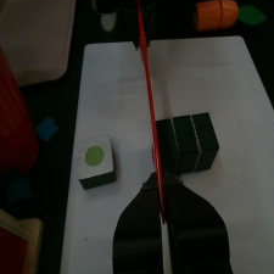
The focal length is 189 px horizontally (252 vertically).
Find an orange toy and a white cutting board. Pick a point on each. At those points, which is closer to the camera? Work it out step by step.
Orange toy: at (219, 11), depth ≈ 29.1 cm
White cutting board: at (250, 189), depth ≈ 20.1 cm
Compare the depths: 20.1 < 29.1
Answer: white cutting board
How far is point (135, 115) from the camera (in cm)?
23.8
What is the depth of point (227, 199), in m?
0.196
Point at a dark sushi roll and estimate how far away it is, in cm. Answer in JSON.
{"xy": [187, 143], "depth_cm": 17.4}
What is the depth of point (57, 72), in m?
0.264
